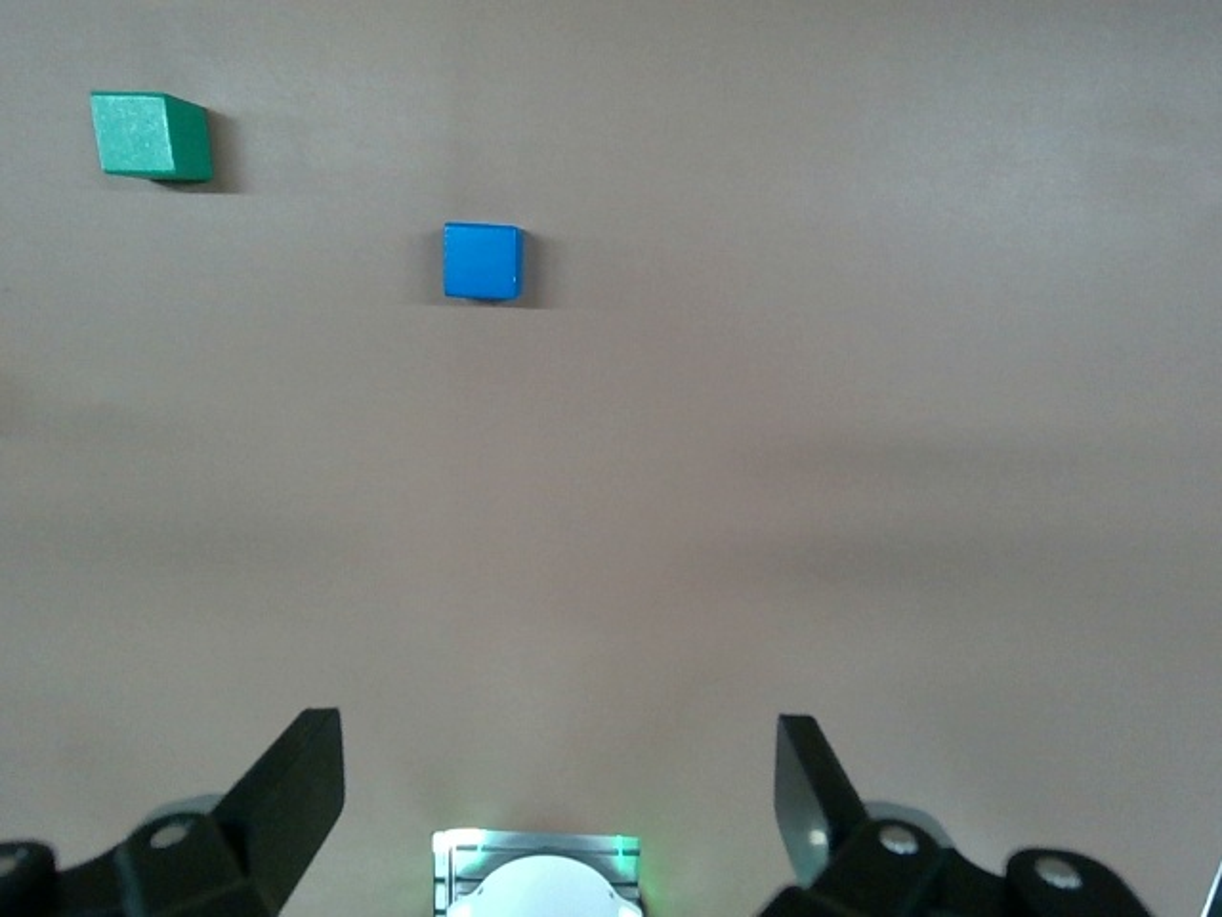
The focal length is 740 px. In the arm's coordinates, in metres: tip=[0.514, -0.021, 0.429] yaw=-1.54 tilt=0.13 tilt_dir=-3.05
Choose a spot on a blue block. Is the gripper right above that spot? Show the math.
Blue block: pixel (482, 249)
Where the gripper would land: (591, 400)
Error right in the image ~ -0.070 m
Error up in the image ~ 0.115 m
Image right, in the arm's axes = (cos(yaw), sin(yaw)) = (cos(-1.54), sin(-1.54)) = (0.031, -1.000)
Image up, in the arm's axes = (-sin(yaw), cos(yaw)) = (1.000, 0.031)
Move = error right * image right + error up * image up = -0.070 * (0.031, -1.000) + 0.115 * (1.000, 0.031) = (0.113, 0.074) m
New position = tip + move = (0.514, -0.021) + (0.113, 0.074) = (0.627, 0.053) m
Length of the move = sqrt(0.113**2 + 0.074**2) = 0.135 m
Lined up (within 0.02 m)? 0.135 >= 0.02, so no
